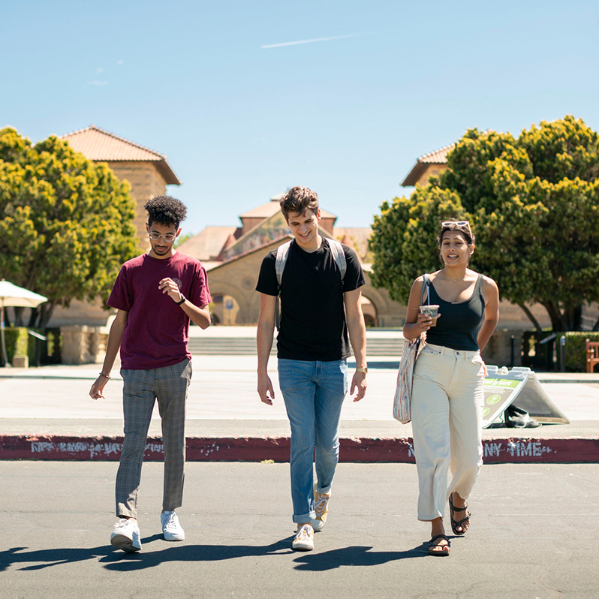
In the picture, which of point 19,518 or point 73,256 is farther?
point 73,256

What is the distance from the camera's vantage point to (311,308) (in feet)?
14.1

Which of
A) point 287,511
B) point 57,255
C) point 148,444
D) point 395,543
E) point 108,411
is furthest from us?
point 57,255

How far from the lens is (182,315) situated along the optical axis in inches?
170

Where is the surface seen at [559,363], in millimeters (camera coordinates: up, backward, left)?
(-1978, -22688, -8014)

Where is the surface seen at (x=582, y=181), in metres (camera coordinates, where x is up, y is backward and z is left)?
(3.82, -23.80, -9.13)

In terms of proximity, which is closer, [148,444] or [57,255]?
[148,444]

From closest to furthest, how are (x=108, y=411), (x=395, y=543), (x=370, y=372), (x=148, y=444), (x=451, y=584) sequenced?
1. (x=451, y=584)
2. (x=395, y=543)
3. (x=148, y=444)
4. (x=108, y=411)
5. (x=370, y=372)

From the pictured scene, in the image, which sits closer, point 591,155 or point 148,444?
point 148,444

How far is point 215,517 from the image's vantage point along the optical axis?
490cm

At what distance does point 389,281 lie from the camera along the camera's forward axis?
26016 mm

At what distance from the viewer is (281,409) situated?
11.0 metres

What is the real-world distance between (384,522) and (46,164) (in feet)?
80.8

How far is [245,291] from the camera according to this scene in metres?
57.8

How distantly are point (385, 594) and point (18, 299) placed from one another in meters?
20.4

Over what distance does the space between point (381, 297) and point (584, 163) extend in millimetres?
29609

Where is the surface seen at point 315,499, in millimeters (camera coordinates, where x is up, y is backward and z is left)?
(-1254, -4617, -101)

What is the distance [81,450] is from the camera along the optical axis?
280 inches

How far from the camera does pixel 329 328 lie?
4316 millimetres

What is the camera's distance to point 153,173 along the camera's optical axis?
4912 cm

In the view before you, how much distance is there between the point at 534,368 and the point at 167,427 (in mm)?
22160

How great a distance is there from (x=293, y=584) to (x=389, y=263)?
22525 mm

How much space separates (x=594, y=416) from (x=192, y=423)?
5.62m
